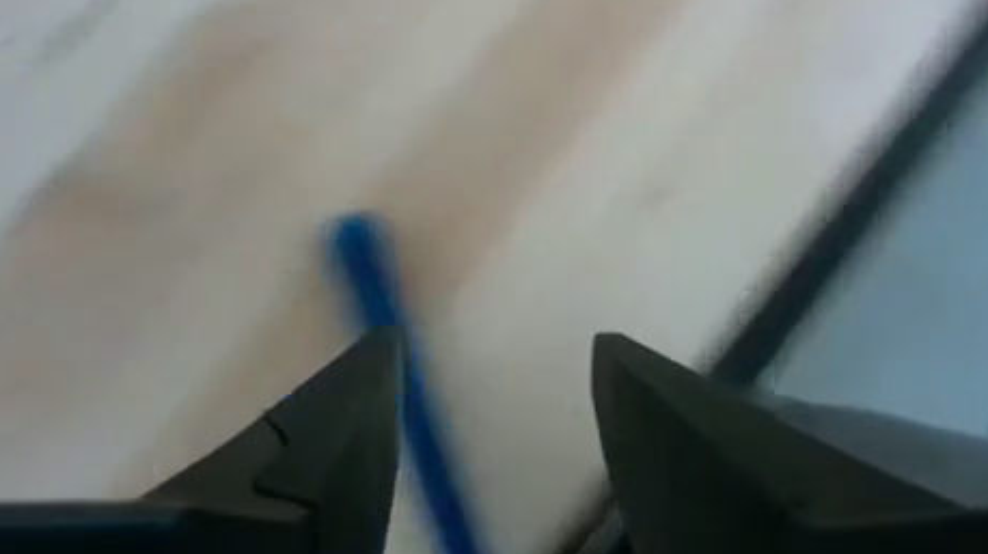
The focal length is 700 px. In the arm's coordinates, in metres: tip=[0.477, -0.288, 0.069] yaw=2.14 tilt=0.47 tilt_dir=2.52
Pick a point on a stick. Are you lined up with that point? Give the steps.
Stick: pixel (372, 274)
Spot straight below the gripper: (406, 302)
Error right in the picture ≈ -0.009 m
Error up in the picture ≈ 0.007 m
Picture right, in the arm's axes = (cos(yaw), sin(yaw)) = (cos(2.14), sin(2.14)) = (-0.539, 0.842)
Picture up, in the arm's axes = (-sin(yaw), cos(yaw)) = (-0.842, -0.539)
Move = error right × picture right + error up × picture up = -0.009 × (-0.539, 0.842) + 0.007 × (-0.842, -0.539) = (-0.001, -0.011) m
Goal = tip + move = (0.477, -0.288) + (-0.001, -0.011) = (0.476, -0.299) m
Length of the move = √((-0.001)² + (-0.011)²) = 0.011 m
Lined up (within 0.02 m)? 0.011 < 0.02, so yes
